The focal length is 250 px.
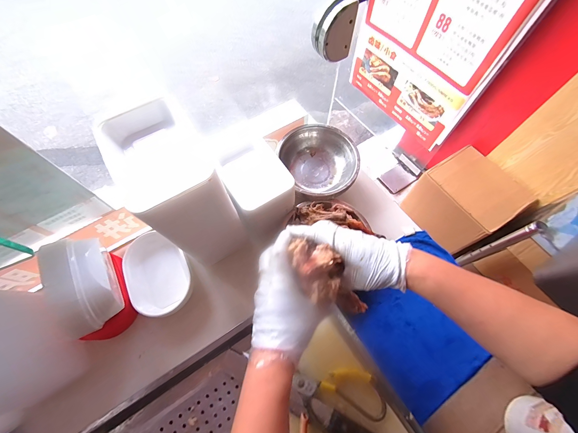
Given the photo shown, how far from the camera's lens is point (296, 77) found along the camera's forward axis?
2369 mm

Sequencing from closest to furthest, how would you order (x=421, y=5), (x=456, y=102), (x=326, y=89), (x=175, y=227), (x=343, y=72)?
(x=175, y=227) < (x=421, y=5) < (x=456, y=102) < (x=343, y=72) < (x=326, y=89)

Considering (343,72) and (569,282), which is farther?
(343,72)

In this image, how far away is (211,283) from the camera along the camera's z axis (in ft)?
1.756

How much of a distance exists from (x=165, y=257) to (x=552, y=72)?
1.427 meters

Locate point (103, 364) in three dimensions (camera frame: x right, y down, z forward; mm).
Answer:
(-356, 284, 481)

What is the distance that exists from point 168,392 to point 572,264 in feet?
3.249

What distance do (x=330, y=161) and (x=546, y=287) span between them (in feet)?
2.411

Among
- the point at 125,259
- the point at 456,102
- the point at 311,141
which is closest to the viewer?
the point at 125,259

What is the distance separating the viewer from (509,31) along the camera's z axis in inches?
33.36

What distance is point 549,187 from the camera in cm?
107.7

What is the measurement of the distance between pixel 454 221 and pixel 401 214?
758 millimetres

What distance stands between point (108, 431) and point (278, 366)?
14.32 inches

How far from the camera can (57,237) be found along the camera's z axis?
0.458 meters

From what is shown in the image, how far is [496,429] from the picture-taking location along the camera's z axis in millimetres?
1071

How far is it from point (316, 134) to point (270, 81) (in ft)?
6.620

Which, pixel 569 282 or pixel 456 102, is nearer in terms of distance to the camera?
pixel 569 282

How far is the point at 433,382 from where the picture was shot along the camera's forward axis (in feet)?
1.562

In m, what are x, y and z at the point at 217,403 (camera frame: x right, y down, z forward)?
(-0.121, 0.320, 0.428)

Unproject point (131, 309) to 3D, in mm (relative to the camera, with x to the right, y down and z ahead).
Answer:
(-304, 179, 484)

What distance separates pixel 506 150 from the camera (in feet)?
3.684

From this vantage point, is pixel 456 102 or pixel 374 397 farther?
pixel 456 102

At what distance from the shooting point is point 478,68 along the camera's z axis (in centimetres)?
98.4
